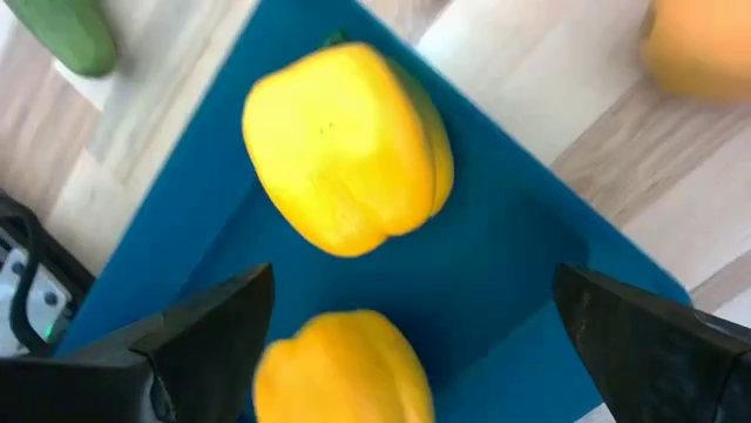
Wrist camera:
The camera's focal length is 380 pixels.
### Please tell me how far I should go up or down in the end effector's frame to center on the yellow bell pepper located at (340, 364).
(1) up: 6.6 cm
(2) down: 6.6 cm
(2)

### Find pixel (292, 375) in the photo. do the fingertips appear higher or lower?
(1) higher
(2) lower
(1)

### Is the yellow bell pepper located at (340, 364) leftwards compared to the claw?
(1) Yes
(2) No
(1)

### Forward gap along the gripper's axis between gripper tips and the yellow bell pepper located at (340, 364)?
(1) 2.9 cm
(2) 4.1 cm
(2)

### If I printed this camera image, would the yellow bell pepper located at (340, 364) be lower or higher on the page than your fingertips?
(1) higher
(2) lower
(2)

